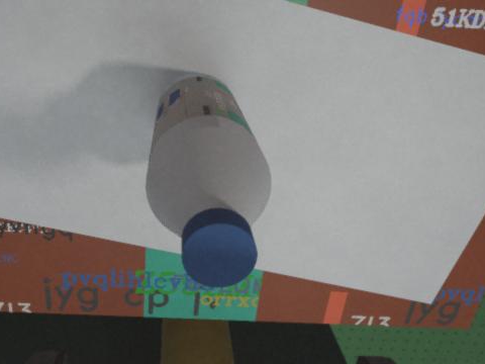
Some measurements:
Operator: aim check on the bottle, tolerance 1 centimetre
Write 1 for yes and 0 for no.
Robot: 0
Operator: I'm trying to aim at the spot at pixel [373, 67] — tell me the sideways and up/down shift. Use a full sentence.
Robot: The end effector points straight at the spot at pixel [373, 67] after shifting 14.5 centimetres right and 3.7 centimetres up.
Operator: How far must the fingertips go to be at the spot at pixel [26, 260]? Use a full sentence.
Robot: From the fingertips, the distance to the spot at pixel [26, 260] comes to 33.6 centimetres.
